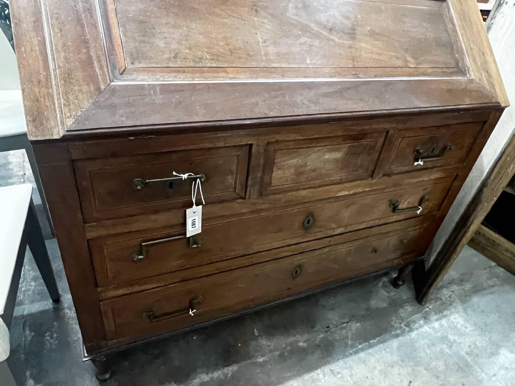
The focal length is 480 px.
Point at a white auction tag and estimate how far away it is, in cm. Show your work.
Pixel: (193, 221)
Edges: (191, 235), (195, 206)
Apparent span = √((195 - 191)² + (235 - 206)²) = 29 px
Physical span ≈ 5.7 cm
Distance = focal length × physical span / apparent span = 480 × 5.7 / 29 = 94.3 cm
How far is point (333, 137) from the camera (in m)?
0.96
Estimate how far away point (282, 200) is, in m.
1.01
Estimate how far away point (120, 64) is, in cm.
81.1
